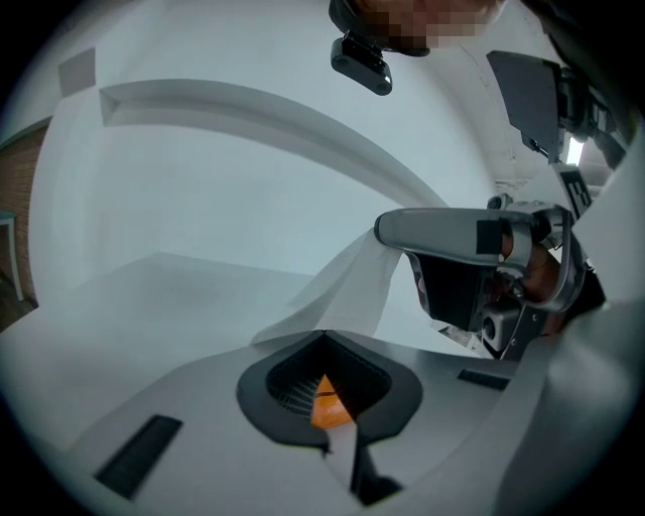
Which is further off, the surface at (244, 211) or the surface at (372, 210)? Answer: The surface at (372, 210)
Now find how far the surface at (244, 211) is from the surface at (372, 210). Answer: Approximately 74.2 cm
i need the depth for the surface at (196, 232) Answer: Approximately 55.2 cm
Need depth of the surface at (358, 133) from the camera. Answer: Approximately 60.7 cm
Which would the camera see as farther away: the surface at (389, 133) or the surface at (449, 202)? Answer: The surface at (449, 202)
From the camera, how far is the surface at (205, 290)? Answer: Approximately 38.9 cm
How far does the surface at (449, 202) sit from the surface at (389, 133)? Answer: Approximately 91.7 cm
